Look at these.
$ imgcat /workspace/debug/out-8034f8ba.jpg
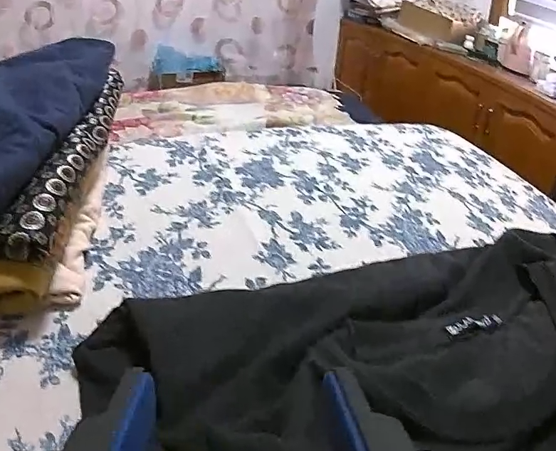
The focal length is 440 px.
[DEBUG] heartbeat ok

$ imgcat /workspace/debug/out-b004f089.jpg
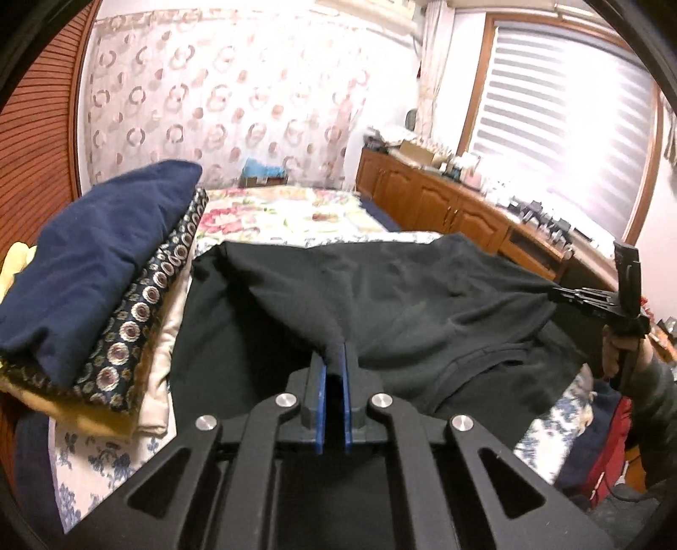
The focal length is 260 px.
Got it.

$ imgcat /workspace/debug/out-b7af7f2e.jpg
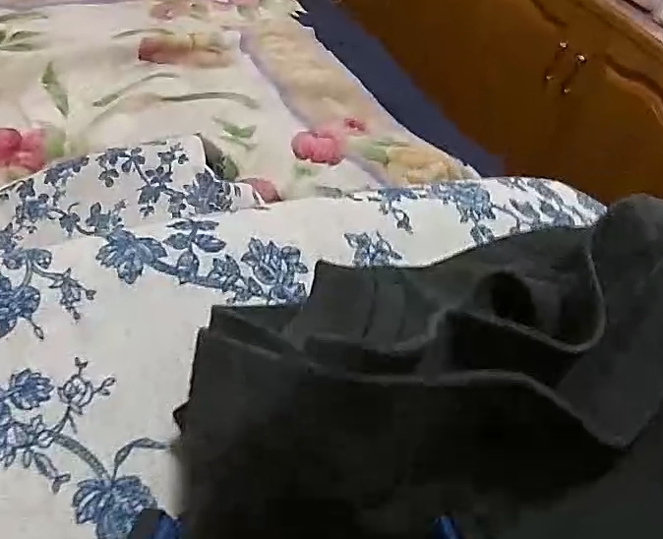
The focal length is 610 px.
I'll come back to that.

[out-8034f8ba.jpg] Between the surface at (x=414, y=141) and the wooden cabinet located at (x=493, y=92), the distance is 119.9cm.
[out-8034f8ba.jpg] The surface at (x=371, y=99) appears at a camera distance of 224.7cm.
